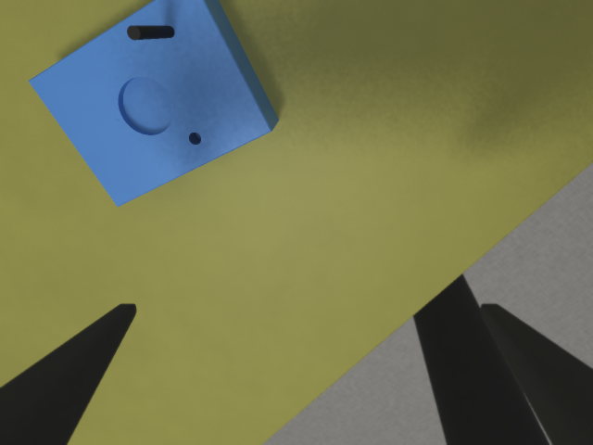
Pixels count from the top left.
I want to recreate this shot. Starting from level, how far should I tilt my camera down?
64°

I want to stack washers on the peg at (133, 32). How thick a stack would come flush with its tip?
0.031 m

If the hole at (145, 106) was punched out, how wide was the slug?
0.024 m

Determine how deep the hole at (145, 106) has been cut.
0.004 m

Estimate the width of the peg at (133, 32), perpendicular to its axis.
0.004 m

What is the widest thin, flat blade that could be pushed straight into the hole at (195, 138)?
0.005 m

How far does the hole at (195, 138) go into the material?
0.010 m

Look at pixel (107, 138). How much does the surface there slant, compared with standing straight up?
90°

